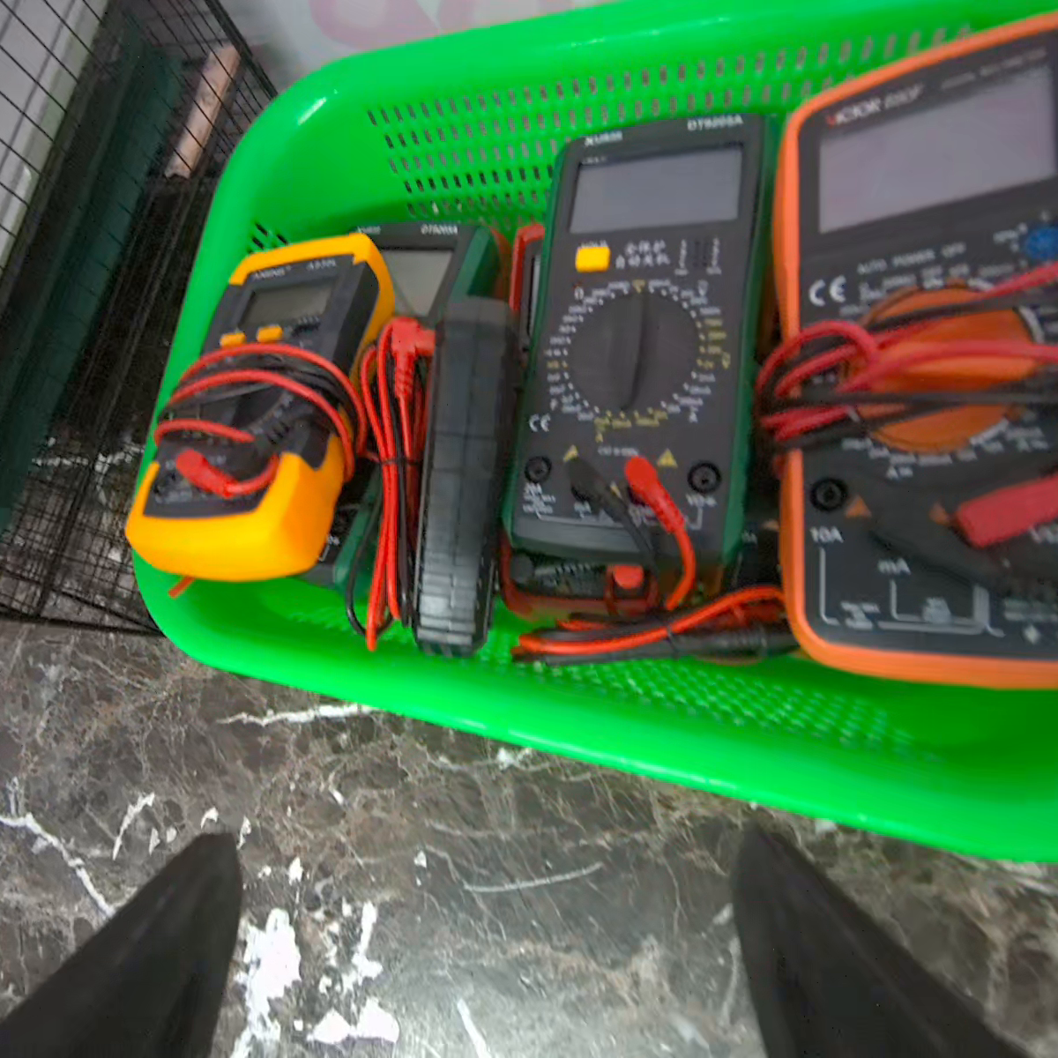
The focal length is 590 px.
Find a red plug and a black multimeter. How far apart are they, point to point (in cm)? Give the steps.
Red plug: at (1004, 512), depth: about 14.8 cm
Black multimeter: at (640, 368), depth: about 20.7 cm
Difference in the image plane: about 9.0 cm
Depth difference = 20.7 - 14.8 = 5.9 cm
Distance = sqrt(difference in the image plane^2 + depth difference^2) = sqrt(9.0^2 + 5.9^2) = 10.8 cm
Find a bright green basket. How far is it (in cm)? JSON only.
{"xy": [428, 130], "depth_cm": 28.8}
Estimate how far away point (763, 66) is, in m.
0.232
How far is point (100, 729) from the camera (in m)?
0.370
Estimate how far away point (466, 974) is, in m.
0.274
